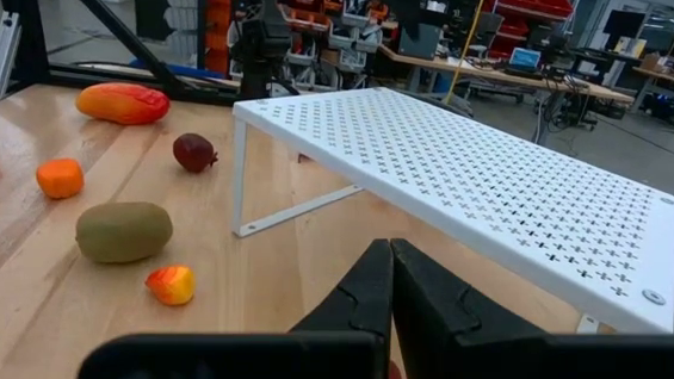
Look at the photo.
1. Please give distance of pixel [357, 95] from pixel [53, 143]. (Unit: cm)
It's about 38.7 cm.
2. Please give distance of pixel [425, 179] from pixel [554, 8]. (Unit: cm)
It's about 455.2 cm.
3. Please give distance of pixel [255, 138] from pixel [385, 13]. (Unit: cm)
It's about 194.3 cm.
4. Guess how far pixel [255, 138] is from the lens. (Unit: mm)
It's roughly 615 mm from the lens.
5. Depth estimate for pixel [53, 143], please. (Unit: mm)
That's 492 mm.
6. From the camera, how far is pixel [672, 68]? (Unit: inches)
Roughly 173.8 in.
